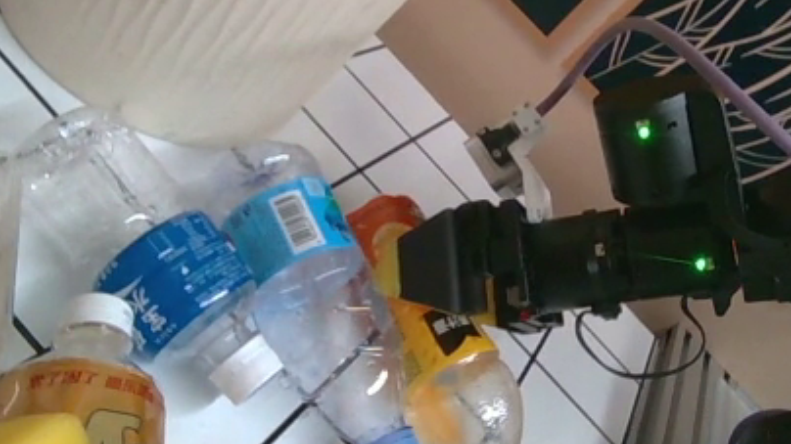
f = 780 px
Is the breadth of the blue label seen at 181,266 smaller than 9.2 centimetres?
Yes

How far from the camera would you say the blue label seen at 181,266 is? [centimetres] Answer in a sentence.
The blue label seen at 181,266 has a depth from the camera of 35 centimetres.

